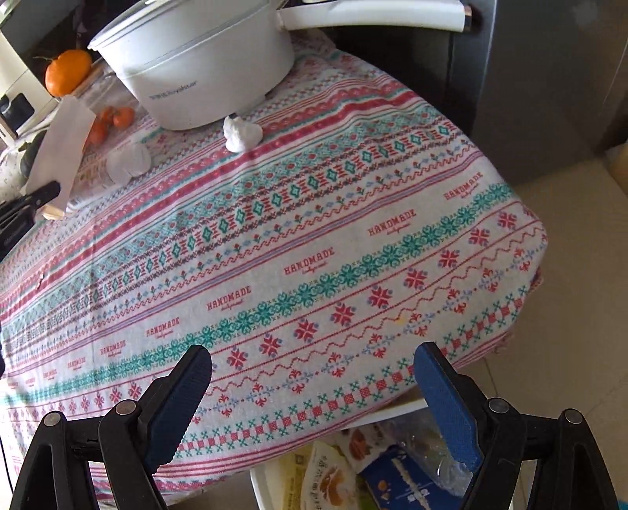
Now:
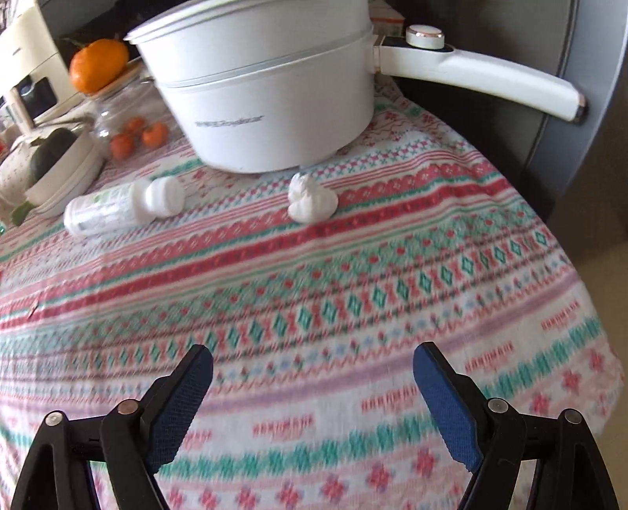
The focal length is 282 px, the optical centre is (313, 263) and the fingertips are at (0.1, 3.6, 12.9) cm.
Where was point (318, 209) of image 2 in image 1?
[245, 138]
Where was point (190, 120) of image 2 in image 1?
[145, 96]
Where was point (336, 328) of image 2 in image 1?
[263, 218]
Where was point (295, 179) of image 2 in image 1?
[225, 121]
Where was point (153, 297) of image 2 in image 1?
[133, 233]
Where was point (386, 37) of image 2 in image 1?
[288, 0]
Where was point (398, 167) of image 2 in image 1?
[314, 98]
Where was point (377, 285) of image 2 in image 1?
[293, 183]
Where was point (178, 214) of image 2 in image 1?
[148, 170]
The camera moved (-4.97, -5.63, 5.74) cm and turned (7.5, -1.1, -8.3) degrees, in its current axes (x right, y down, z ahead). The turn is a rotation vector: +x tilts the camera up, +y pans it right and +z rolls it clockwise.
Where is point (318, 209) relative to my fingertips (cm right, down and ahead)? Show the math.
In image 1: (245, 138)
Lens distortion: too large to triangulate
Estimated depth ≈ 21.2 cm
Right of the camera = (x - centre x) × depth / focal length = (318 - 313) × 21.2 / 282 = 0.4 cm
Down from the camera = (y - centre y) × depth / focal length = (209 - 263) × 21.2 / 282 = -4.1 cm
From the fingertips = (right, down, depth) - fingertips = (0.4, -4.1, 21.2) - (0.1, 3.6, 12.9) = (0.3, -7.7, 8.3) cm
Between the fingers? no
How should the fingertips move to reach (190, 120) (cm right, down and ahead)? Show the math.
In image 1: (145, 96)
Lens distortion: too large to triangulate
Estimated depth ≈ 21.2 cm
Right of the camera ≈ -11.1 cm
Down from the camera ≈ -12.8 cm
From the fingertips = (right, down, depth) - fingertips = (-11.1, -12.8, 21.2) - (0.1, 3.6, 12.9) = (-11.2, -16.4, 8.3) cm
Between the fingers? no
